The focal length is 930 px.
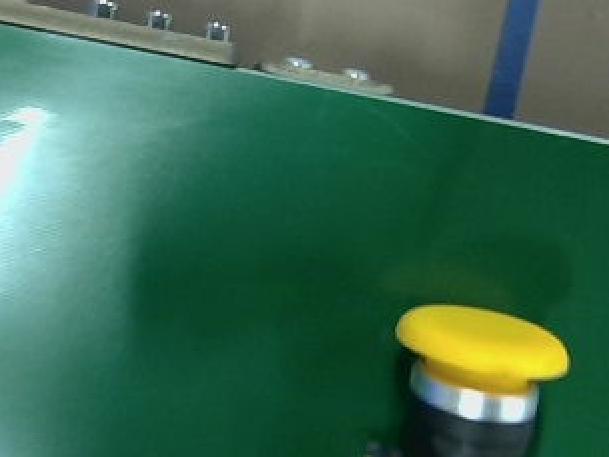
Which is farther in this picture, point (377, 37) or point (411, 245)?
point (377, 37)

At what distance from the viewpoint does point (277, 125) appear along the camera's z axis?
22.8 centimetres

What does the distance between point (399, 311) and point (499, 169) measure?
0.143 feet

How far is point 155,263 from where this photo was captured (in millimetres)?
232

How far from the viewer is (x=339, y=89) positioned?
0.23 meters

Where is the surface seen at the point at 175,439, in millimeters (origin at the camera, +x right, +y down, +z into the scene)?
(-33, 54, 239)

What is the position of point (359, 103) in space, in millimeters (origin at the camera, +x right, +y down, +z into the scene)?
(13, -31, 228)

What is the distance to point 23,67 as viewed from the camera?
22.0 cm

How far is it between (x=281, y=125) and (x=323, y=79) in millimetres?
16

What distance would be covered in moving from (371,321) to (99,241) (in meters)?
0.07

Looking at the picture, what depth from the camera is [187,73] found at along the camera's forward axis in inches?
8.79

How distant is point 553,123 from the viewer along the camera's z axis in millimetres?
304

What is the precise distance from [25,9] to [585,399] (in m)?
0.17

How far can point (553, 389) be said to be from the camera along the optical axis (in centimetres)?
24.5

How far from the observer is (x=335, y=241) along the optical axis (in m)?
0.23

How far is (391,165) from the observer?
0.23 m

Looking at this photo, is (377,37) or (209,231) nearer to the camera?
(209,231)

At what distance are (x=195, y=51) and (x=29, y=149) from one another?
4.7cm

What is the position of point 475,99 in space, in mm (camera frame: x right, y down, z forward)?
(55, -42, 301)

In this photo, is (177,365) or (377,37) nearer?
(177,365)

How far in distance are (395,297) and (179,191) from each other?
2.39 inches
